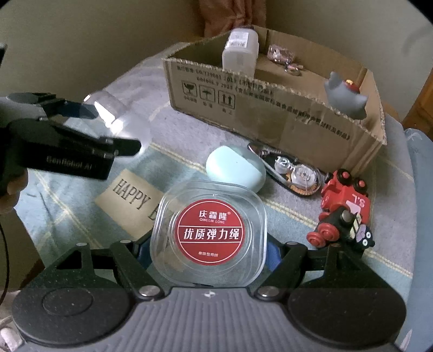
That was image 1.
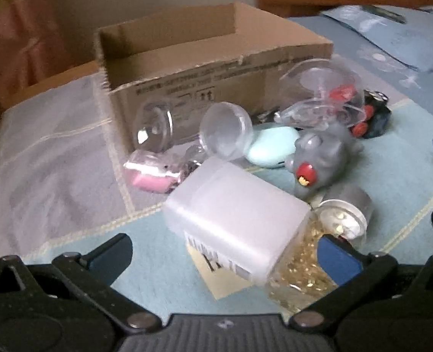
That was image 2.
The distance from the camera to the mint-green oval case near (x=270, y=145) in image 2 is 250 mm.
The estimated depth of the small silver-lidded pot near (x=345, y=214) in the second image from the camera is 178 mm.
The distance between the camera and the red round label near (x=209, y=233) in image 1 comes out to 113 mm.
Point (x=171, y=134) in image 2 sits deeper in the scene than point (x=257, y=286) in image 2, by 86 mm.
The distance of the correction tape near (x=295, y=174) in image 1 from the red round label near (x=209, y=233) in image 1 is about 123 mm.
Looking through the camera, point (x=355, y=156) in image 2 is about 264 mm away.
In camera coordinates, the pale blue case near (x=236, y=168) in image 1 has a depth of 183 mm.
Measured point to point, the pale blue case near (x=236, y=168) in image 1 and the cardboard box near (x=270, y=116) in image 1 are 64 mm apart.
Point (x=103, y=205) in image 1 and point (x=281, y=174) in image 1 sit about 189 mm from each other.
